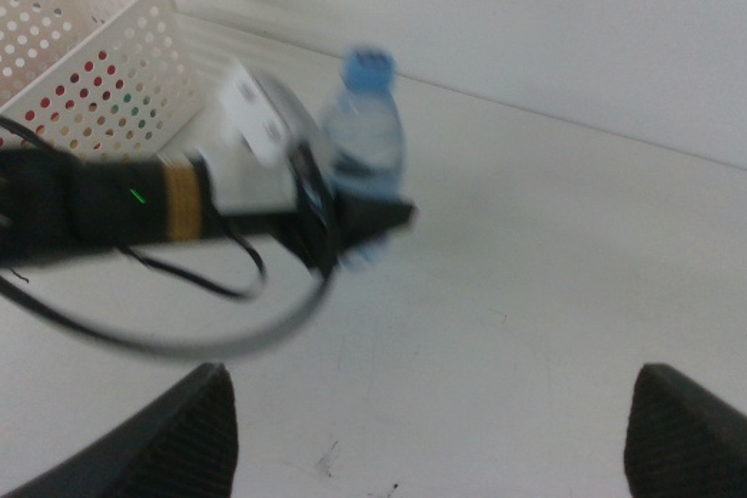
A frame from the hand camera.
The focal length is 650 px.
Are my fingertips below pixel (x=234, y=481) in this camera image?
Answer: No.
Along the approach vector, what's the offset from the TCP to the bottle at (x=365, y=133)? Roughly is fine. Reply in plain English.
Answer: Something like 30 cm.
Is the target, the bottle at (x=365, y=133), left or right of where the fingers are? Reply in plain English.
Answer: Pretty sure it's left.
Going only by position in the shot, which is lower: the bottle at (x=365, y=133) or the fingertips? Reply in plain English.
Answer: In the shot, the fingertips appear lower than the bottle at (x=365, y=133).
